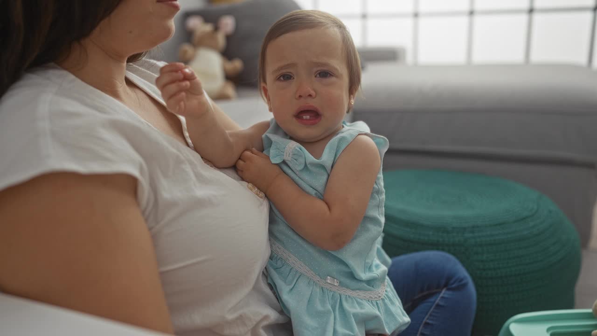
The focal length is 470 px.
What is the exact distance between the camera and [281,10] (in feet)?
8.77

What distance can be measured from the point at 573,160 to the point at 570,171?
5cm

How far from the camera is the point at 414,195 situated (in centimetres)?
167

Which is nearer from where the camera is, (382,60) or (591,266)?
(591,266)

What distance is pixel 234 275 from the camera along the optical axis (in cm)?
70

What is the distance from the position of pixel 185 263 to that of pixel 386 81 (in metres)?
1.92

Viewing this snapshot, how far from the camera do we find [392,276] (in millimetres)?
1206

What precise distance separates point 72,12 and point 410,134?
6.12 feet

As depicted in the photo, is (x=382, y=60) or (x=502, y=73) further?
(x=382, y=60)

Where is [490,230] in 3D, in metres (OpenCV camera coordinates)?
(0.59, 0.19, 1.46)

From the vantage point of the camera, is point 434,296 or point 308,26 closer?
point 308,26

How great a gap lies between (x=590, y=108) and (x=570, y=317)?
5.00 feet

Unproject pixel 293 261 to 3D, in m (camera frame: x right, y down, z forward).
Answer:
(-0.01, 0.16, 0.82)

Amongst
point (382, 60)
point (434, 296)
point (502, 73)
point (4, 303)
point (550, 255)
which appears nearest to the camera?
point (4, 303)

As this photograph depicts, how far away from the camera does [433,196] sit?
1670 mm

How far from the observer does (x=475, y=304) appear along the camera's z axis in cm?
123

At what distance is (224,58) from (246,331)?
2.19 m

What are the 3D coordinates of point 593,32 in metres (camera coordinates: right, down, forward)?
(2.48, -1.13, 3.98)

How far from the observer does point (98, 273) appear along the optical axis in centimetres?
54

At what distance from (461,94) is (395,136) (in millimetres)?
358

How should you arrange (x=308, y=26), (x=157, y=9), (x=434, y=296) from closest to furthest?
(x=157, y=9) < (x=308, y=26) < (x=434, y=296)

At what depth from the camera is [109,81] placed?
0.72m

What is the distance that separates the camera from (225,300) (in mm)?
700
